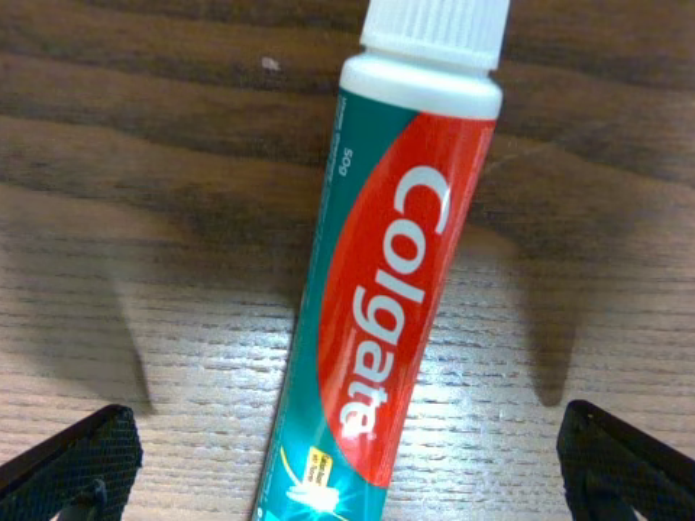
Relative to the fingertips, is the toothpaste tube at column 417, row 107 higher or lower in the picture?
higher
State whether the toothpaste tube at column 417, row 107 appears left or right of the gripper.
right
